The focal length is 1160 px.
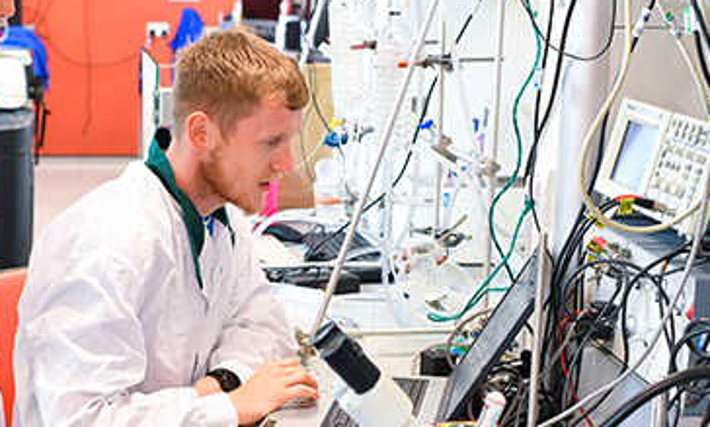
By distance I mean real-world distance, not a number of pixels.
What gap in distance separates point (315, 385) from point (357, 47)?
1090 mm

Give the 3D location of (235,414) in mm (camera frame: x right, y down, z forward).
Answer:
(-164, 275, 1566)

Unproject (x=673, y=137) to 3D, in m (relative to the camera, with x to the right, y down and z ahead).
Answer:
(0.46, -0.11, 1.75)

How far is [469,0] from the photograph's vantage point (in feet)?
9.57

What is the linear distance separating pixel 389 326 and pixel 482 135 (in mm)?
439

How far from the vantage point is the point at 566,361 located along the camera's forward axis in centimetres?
189

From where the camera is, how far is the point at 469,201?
9.36ft

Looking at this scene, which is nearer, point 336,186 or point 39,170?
point 336,186

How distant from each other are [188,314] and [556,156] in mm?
747

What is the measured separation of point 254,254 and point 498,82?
549 millimetres

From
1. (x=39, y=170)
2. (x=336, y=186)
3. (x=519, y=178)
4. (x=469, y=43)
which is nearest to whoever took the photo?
(x=519, y=178)

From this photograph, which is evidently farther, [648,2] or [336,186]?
[336,186]

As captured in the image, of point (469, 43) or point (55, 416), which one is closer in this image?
point (55, 416)

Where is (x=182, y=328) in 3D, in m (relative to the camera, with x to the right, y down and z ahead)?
(-0.25, 0.17, 1.66)

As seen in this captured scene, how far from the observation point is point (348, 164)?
298cm

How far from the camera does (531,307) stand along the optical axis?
1.71 meters

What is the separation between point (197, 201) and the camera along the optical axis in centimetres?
169

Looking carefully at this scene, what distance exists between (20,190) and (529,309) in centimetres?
285

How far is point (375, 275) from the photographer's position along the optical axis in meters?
2.72

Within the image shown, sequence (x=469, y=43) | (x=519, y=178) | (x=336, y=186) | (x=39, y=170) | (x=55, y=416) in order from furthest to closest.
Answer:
(x=39, y=170) → (x=336, y=186) → (x=469, y=43) → (x=519, y=178) → (x=55, y=416)

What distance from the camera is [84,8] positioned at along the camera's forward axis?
7.95 metres

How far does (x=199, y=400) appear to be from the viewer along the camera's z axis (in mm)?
1552

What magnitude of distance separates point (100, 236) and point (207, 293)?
27 cm
